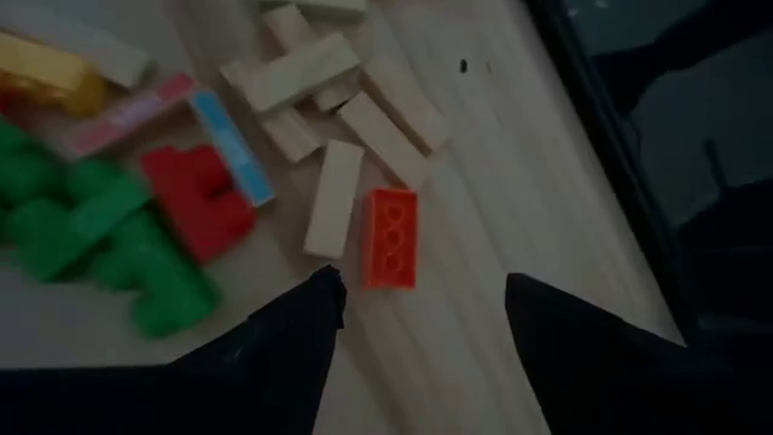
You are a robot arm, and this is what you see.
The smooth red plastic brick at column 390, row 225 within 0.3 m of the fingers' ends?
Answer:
yes
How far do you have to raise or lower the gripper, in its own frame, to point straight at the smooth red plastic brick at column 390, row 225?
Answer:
0.036 m down
